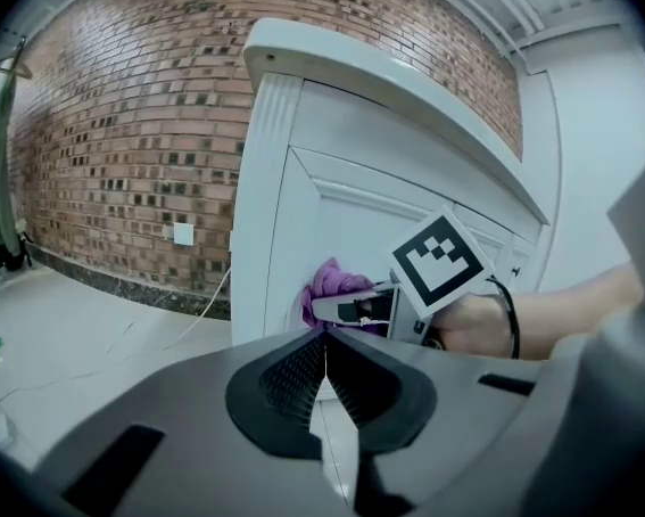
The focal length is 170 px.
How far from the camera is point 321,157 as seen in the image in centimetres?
18.4

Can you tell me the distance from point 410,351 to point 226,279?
0.754m

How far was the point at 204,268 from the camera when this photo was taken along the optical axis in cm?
64.5

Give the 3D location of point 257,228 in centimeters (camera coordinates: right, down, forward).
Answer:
(-7.9, -3.6, 19.8)

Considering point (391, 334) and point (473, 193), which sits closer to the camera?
point (391, 334)

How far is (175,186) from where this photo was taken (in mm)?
509

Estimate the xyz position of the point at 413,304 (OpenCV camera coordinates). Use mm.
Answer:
(68, 36, 119)

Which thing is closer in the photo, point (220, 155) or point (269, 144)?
point (269, 144)

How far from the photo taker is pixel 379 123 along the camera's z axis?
179mm

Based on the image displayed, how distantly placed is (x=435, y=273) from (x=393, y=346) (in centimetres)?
6.6

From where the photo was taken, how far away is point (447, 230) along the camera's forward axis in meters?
0.110

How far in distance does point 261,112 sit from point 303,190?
0.351ft

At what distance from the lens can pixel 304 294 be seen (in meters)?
0.226

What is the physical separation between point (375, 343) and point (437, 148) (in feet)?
0.940

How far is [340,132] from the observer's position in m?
0.177

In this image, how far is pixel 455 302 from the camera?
120 millimetres

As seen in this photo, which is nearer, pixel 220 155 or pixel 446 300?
pixel 446 300

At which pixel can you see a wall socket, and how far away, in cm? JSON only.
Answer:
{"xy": [183, 232], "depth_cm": 57.8}
